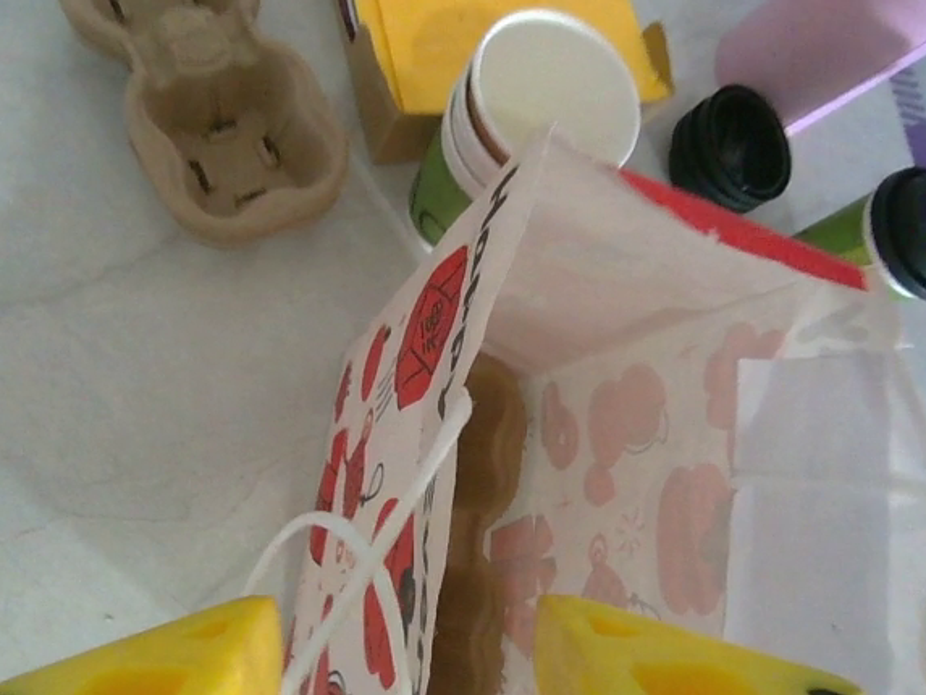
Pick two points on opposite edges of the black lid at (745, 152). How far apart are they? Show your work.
Real size ~ 9.4 cm
Opposite edges: (677, 121), (790, 172)
Size in pixels = sqrt((790 - 677)**2 + (172 - 121)**2) = 124 px
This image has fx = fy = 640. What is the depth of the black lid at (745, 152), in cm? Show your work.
Distance = focal length * real size / size in pixels = 640 * 9.4 / 124 = 48.5 cm
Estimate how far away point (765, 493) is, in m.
0.208
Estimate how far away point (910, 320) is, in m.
0.554
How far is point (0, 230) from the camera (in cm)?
34.5
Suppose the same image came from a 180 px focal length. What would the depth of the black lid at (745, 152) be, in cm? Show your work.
Distance = focal length * real size / size in pixels = 180 * 9.4 / 124 = 13.6 cm
